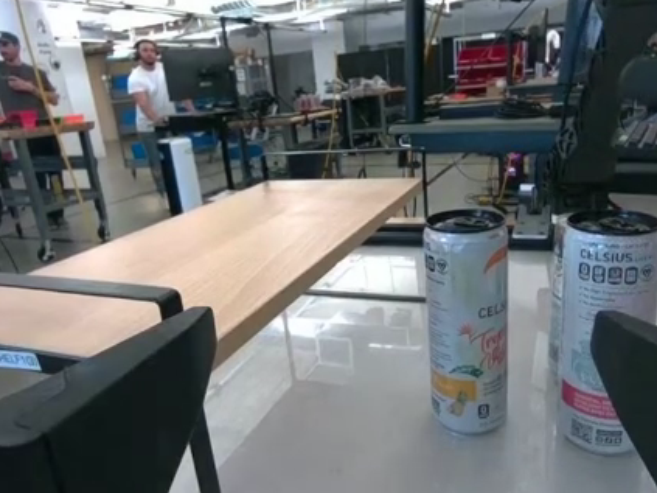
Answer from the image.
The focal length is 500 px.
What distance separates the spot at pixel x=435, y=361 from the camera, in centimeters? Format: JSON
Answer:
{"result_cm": 36.7}
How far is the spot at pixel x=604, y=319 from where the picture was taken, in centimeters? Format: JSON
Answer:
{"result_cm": 10.1}
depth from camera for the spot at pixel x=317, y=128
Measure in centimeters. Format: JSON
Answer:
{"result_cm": 423.0}
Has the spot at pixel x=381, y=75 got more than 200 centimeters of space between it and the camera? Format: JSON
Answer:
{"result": true}
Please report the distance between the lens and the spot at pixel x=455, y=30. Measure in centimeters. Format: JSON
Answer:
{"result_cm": 394.2}
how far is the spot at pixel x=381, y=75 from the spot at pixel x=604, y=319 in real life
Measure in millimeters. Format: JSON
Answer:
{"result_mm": 4389}
